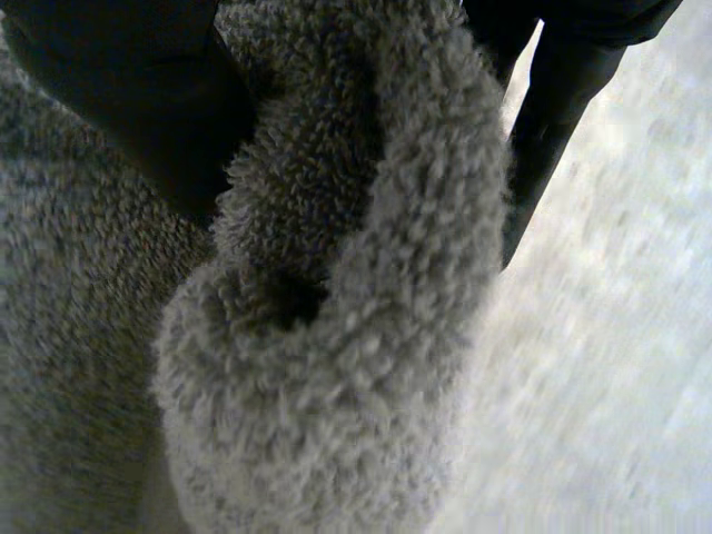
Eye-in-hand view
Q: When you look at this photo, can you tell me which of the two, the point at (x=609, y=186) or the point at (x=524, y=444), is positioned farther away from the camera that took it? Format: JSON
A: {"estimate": "point at (x=609, y=186)"}
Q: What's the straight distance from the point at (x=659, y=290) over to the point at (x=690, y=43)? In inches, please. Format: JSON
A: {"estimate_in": 17.6}
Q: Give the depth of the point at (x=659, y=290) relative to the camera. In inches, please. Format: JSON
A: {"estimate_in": 24.1}
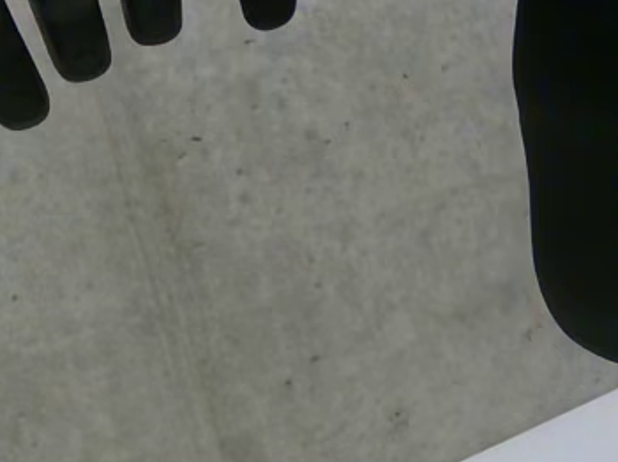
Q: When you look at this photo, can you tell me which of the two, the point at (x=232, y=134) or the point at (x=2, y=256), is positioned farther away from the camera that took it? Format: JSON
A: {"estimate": "point at (x=232, y=134)"}
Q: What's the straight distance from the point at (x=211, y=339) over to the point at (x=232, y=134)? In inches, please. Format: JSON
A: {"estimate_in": 8.5}
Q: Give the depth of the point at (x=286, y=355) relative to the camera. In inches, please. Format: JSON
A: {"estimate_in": 28.7}
